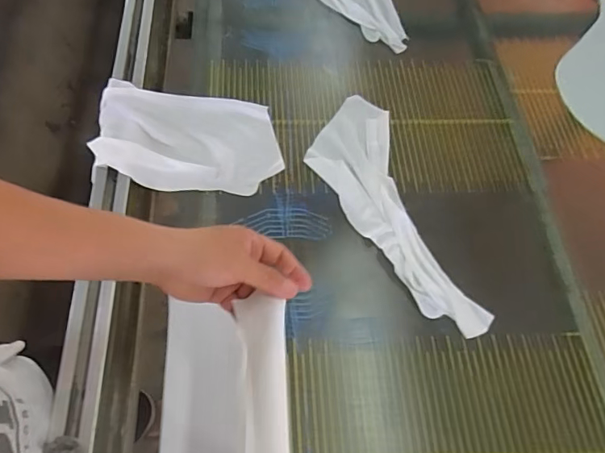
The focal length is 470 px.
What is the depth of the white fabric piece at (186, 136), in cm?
70.8
